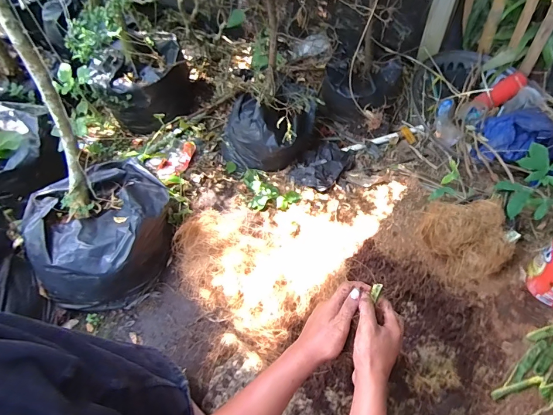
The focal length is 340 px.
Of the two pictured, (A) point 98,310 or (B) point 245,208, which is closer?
(A) point 98,310

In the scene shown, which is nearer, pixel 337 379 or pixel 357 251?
pixel 337 379

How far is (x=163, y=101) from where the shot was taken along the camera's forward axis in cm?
117.3

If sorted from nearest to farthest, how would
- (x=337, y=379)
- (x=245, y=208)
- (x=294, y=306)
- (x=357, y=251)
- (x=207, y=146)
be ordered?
(x=337, y=379), (x=294, y=306), (x=357, y=251), (x=245, y=208), (x=207, y=146)

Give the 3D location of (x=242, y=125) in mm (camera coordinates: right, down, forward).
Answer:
(-100, -243, 1008)

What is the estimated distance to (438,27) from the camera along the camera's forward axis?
3.700ft

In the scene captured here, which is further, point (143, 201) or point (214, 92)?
point (214, 92)

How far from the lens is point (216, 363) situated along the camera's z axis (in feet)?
2.497

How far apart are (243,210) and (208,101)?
1.698 feet

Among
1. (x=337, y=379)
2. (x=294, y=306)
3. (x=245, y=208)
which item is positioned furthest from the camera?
(x=245, y=208)

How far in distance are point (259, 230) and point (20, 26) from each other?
2.229 feet

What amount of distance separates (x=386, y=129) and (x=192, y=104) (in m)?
0.727

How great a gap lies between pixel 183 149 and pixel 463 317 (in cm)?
94.5

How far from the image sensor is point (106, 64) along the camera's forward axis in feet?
3.659

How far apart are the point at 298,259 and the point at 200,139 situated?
1.903 ft

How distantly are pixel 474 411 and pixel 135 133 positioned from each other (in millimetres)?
1243

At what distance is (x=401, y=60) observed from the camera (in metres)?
1.079

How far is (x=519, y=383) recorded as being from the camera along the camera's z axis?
681 mm

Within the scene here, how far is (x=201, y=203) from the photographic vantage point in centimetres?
103.6

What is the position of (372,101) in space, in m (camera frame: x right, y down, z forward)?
(0.321, -0.352, 1.114)

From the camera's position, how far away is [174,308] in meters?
0.857

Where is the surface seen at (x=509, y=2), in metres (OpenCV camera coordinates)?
(0.706, -0.619, 0.999)

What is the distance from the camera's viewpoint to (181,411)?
57.4 centimetres
